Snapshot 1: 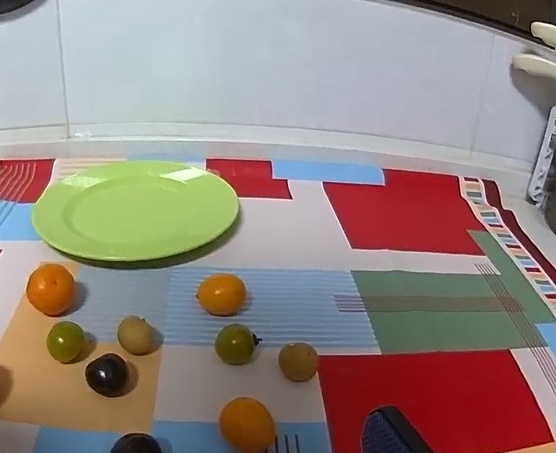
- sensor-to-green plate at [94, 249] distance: 14.8 inches
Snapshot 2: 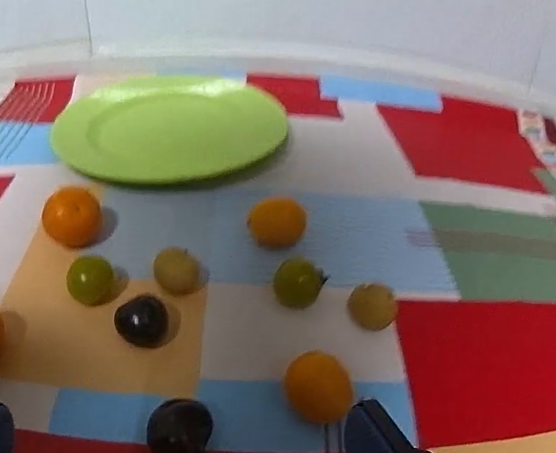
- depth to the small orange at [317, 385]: 7.4 inches
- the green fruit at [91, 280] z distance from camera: 9.0 inches
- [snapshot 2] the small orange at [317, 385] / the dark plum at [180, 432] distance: 2.5 inches
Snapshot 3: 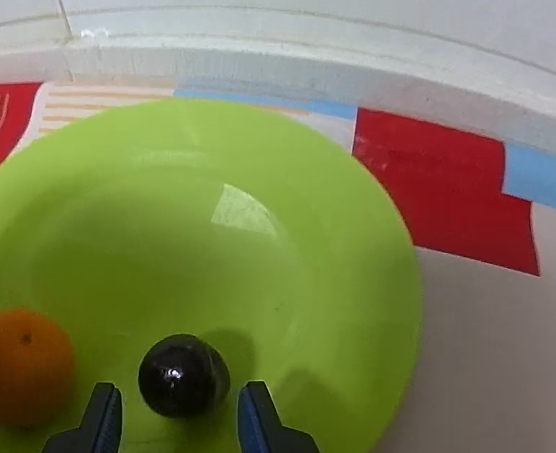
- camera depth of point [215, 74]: 9.6 inches
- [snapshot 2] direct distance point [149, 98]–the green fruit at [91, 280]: 11.0 inches
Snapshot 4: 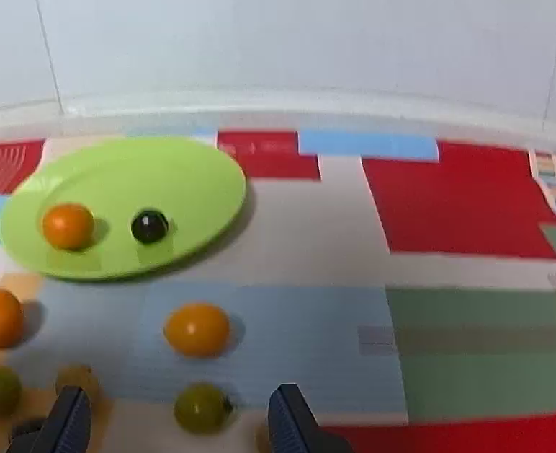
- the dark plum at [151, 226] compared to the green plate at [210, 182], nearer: the dark plum
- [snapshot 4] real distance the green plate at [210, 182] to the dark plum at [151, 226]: 3.6 inches
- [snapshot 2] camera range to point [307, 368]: 7.7 inches
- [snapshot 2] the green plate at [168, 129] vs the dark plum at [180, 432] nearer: the dark plum
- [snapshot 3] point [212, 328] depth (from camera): 6.4 inches
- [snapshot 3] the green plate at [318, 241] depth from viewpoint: 7.2 inches
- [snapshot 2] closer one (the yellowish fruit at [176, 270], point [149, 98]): the yellowish fruit at [176, 270]
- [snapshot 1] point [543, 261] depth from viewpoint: 19.5 inches
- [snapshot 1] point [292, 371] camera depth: 11.2 inches
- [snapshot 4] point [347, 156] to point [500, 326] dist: 9.4 inches
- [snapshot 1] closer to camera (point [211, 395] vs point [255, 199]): point [211, 395]
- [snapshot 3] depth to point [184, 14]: 9.3 inches
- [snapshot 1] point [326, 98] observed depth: 22.5 inches
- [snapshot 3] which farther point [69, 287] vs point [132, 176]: point [132, 176]
